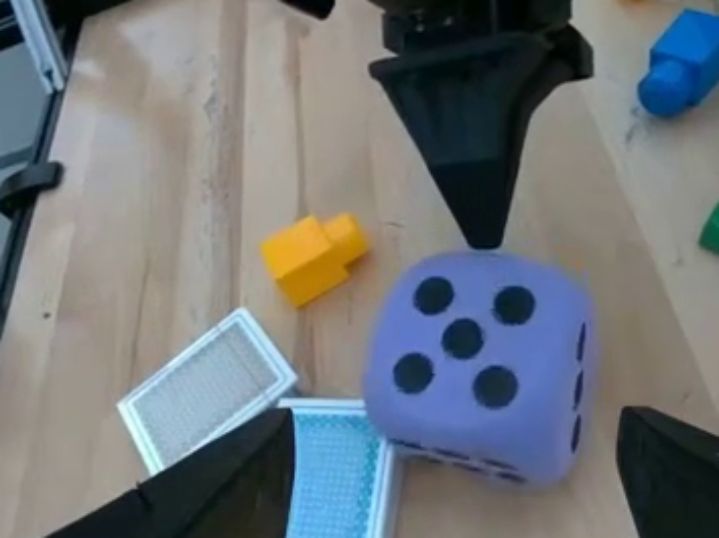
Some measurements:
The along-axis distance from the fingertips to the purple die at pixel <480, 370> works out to 12.7 centimetres.
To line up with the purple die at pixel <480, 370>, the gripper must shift right.
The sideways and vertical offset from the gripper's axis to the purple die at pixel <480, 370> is 2.3 centimetres right and 4.7 centimetres down.
